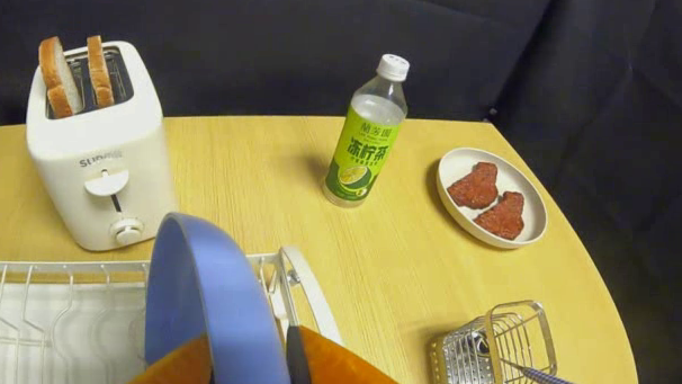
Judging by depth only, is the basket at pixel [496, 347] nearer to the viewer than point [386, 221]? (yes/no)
yes
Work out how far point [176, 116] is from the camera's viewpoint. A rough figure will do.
55 centimetres
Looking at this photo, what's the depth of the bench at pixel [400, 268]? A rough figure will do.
42 centimetres
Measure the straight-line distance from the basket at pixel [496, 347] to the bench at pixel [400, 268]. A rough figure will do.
17 centimetres
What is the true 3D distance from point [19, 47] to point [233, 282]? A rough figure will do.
53 centimetres
